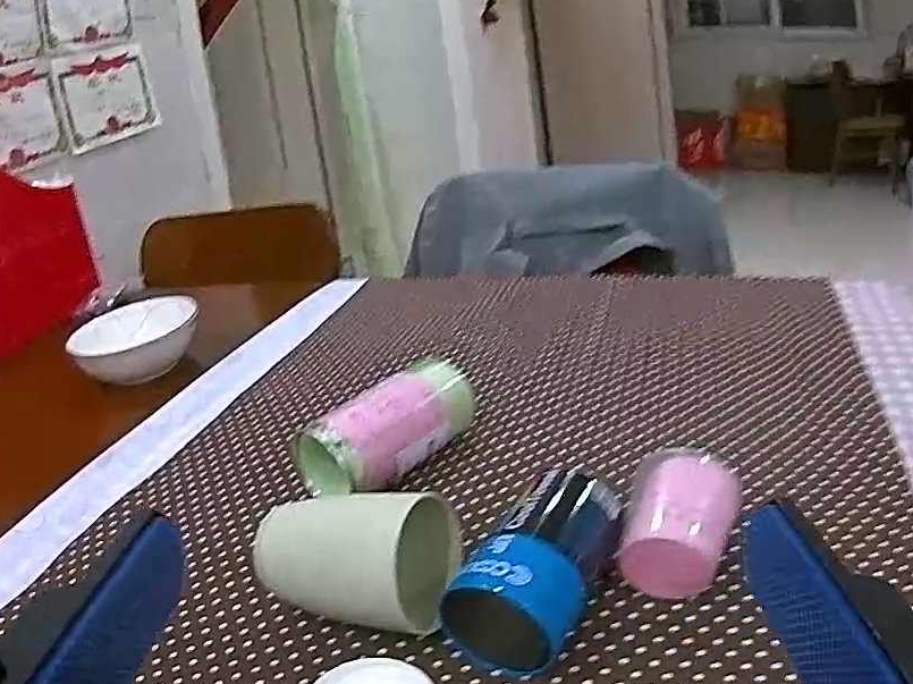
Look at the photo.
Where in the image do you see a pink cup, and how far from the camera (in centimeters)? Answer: (675, 538), 34.2 centimeters
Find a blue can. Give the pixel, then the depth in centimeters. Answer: (527, 587), 31.4 centimeters
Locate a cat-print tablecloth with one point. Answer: I can't tell, because I don't see any cat-print tablecloth.
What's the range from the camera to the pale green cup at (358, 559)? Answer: around 33.8 centimeters
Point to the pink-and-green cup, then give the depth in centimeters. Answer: (387, 424), 48.4 centimeters
